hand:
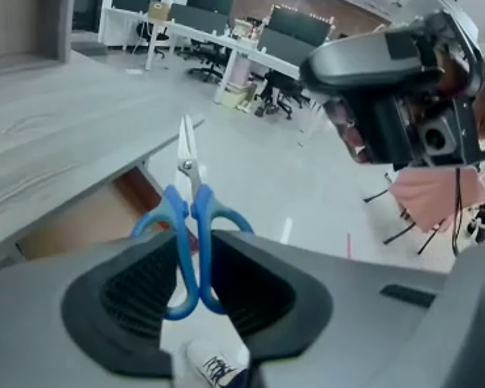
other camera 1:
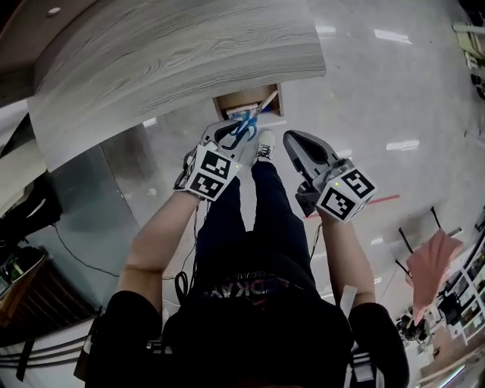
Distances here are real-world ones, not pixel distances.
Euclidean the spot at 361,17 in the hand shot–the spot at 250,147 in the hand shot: 3.62 metres
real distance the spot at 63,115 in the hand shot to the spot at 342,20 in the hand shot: 4.44 metres
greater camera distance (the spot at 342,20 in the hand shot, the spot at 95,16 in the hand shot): the spot at 342,20 in the hand shot
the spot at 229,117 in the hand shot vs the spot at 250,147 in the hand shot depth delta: 0.23 metres
